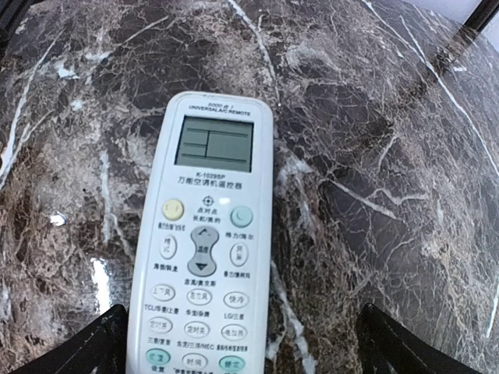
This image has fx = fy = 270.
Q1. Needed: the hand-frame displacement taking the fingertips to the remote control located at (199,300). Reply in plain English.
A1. 0.6 inches left, 0.7 inches up and 0.1 inches back from the fingertips.

